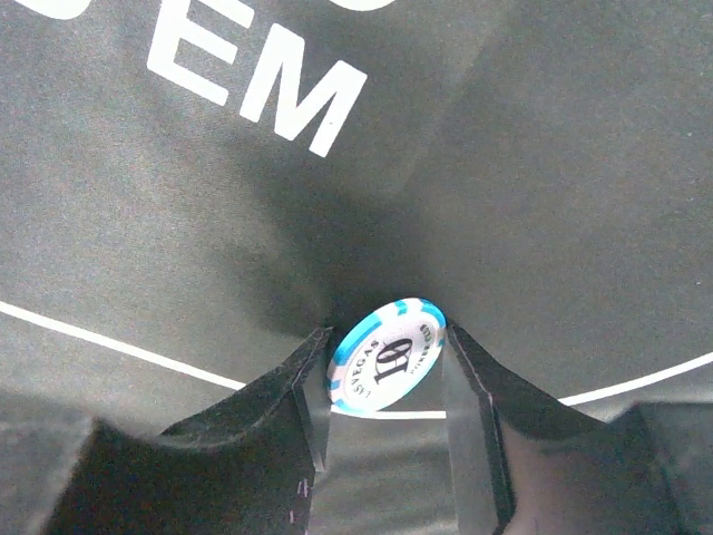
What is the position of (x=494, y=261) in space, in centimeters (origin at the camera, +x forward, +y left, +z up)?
(13.0, -3.8, 0.2)

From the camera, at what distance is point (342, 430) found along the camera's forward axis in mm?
184

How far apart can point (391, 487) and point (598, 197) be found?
0.460ft

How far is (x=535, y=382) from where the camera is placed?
0.16m

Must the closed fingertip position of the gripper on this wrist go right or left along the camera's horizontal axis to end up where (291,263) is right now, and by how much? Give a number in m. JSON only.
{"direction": "left", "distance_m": 0.028}

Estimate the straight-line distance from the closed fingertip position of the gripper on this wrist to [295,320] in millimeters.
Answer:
29

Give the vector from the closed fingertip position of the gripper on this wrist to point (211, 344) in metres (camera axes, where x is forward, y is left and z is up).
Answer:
(0.011, 0.057, -0.004)

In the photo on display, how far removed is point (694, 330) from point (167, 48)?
0.16 metres

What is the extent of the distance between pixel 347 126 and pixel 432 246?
1.56 inches

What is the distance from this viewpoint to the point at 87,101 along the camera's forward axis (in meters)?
0.11

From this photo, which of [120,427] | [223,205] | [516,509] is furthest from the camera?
[120,427]

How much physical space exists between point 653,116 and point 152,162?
0.12 metres

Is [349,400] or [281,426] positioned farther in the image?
[349,400]

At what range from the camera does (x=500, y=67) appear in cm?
9.9

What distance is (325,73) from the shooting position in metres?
0.10

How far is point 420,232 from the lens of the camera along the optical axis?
0.13m

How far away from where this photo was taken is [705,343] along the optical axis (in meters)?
0.14

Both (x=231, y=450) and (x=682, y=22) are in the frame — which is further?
(x=682, y=22)

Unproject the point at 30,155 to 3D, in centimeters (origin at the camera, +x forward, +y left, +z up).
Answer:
(12.1, 7.8, 2.7)

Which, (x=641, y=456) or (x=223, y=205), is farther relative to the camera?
(x=223, y=205)

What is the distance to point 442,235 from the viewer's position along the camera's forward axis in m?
0.13

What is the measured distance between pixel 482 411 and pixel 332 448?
0.12 meters

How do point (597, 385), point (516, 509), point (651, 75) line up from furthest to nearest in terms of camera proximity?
point (597, 385)
point (651, 75)
point (516, 509)

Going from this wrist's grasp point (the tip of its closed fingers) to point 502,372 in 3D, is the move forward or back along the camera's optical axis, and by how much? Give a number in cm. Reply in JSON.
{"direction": "back", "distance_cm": 4.9}

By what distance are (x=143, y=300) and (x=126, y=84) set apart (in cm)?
6.6

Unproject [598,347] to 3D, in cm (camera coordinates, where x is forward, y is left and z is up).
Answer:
(14.8, -7.7, -2.5)

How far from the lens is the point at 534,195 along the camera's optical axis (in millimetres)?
117
